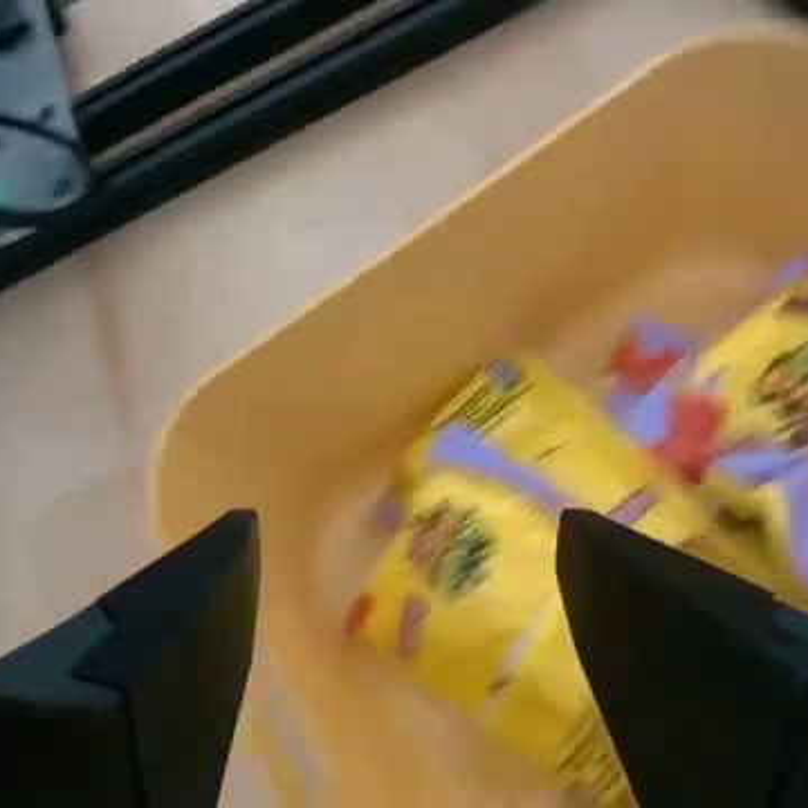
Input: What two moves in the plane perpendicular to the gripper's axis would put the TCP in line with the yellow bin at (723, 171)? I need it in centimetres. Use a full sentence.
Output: To center the yellow bin at (723, 171) on the tool axis, the gripper moves 9.9 centimetres right and 4.7 centimetres up.
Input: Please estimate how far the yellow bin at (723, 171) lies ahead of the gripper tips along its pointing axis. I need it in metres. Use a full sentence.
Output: In the gripper's forward direction, the gap from the tips to the yellow bin at (723, 171) measures 0.123 metres.
